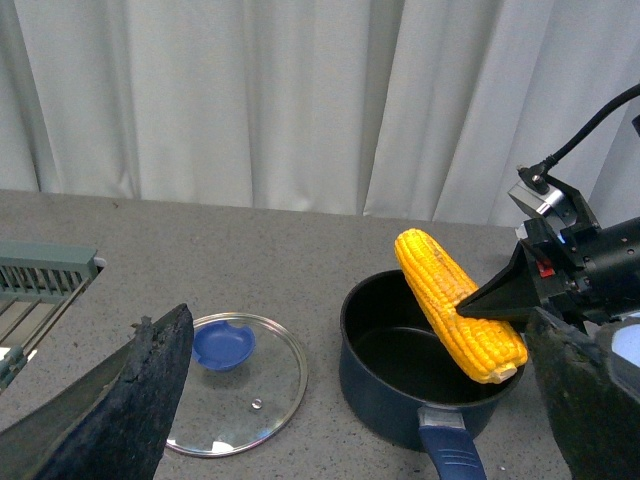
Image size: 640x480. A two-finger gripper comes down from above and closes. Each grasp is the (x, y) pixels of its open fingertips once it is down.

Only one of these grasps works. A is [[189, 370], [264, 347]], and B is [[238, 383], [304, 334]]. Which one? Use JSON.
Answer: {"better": "A", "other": "finger_hits_object"}

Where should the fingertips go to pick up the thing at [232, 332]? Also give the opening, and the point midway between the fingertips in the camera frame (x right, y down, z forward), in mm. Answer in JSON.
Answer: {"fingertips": [[192, 368], [266, 357]], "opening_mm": 72, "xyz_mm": [-89, 115, 395]}

